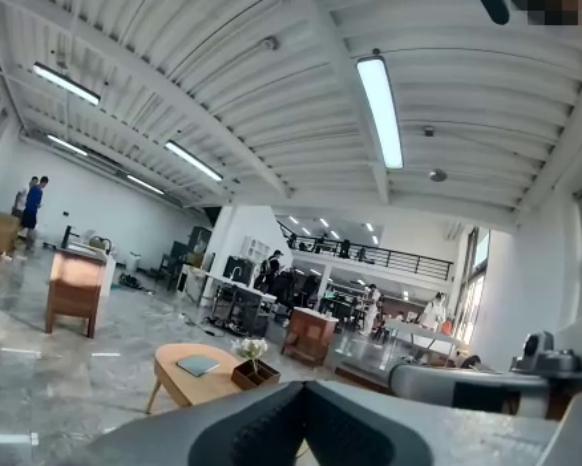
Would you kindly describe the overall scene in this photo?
This is a large, bright indoor workspace with a high white ribbed ceiling, long strip lights and a shiny grey floor. Wooden furniture stands in the open area, while people and cluttered equipment can be seen further back. A mezzanine with a dark railing overlooks the far side of the room.
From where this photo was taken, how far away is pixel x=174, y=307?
Roughly 3.29 m
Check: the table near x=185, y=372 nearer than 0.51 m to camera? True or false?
False
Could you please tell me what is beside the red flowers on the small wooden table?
The flowers are actually white; a thin, flat greyish item lies beside them.
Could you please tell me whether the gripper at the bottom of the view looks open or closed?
It looks closed.
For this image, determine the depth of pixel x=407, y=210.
Roughly 2.67 m
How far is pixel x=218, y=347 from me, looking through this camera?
Roughly 2.19 m
